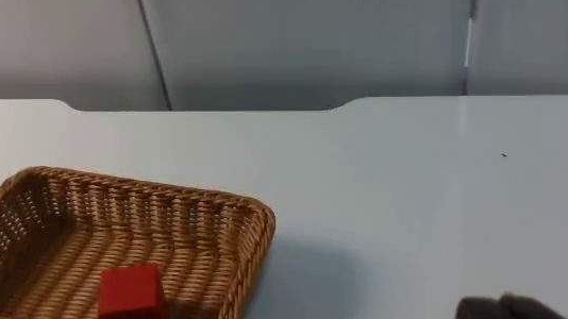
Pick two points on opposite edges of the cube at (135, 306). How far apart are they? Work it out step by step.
Real span ≈ 5.7 cm
Opposite edges: (98, 311), (165, 303)
Span in the image = √((165 − 98)² + (311 − 303)²) = 67 px
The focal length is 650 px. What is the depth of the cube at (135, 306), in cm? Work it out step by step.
Distance from the camera = focal length × real span / span in the image = 650 × 5.7 / 67 = 55.3 cm
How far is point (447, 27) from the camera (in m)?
0.78
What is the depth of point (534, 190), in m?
0.69
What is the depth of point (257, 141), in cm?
81.0
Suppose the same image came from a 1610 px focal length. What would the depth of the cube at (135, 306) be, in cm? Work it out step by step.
Distance from the camera = focal length × real span / span in the image = 1610 × 5.7 / 67 = 137.0 cm
